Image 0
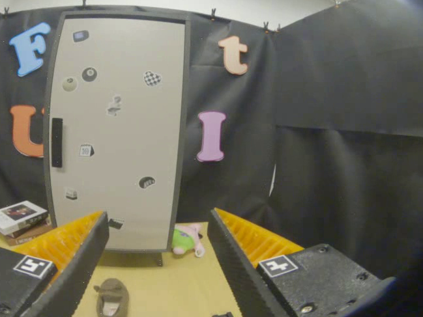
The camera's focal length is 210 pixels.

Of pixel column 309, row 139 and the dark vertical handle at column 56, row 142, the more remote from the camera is pixel column 309, row 139.
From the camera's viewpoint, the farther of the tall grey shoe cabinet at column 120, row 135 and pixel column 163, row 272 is pixel column 163, row 272.
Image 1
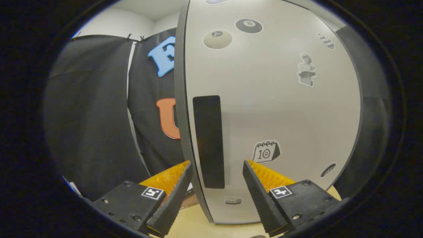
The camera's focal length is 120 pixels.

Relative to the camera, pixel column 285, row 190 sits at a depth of 5.9cm.
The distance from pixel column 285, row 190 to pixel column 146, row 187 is 10.6cm.
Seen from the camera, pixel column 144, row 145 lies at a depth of 85.6cm.
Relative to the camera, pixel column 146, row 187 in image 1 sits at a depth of 6.7cm.
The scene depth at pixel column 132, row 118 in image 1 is 85.6cm.
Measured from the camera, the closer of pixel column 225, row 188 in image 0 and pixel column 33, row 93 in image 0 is pixel column 33, row 93 in image 0.
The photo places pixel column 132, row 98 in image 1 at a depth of 84.8cm.
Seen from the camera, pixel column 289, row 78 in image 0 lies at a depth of 125.6cm.
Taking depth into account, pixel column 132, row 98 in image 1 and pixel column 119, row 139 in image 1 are 41.4cm apart.
